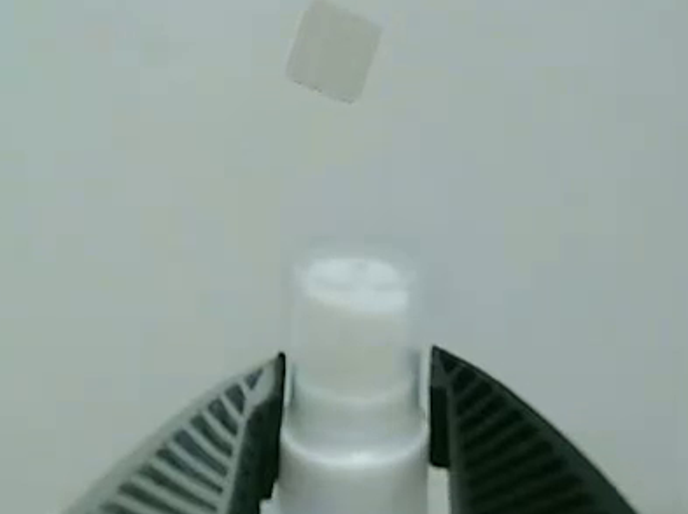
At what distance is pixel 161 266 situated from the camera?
52.7 centimetres

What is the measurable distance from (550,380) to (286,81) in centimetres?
33.8

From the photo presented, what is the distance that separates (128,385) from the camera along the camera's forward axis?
54.4cm

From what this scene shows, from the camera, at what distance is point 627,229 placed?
647mm

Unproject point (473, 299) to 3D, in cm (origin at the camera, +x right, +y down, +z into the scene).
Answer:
(10.2, 3.4, 61.6)

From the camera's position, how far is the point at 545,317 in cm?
64.2

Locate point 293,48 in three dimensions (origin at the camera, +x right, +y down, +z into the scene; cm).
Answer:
(-3.3, -13.7, 51.5)

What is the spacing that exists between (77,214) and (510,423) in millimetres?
438

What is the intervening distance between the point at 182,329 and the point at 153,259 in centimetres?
5.4

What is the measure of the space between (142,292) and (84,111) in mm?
122

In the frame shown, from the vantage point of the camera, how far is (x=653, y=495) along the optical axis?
2.467ft

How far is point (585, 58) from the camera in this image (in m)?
0.587

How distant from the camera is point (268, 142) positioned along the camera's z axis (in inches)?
20.77

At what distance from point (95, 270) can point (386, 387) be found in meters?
0.428

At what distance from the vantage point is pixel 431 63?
549mm

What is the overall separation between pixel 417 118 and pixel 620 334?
0.278 m

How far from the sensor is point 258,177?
0.532 meters

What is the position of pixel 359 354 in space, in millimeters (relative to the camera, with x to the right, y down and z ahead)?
(2, 14, 117)
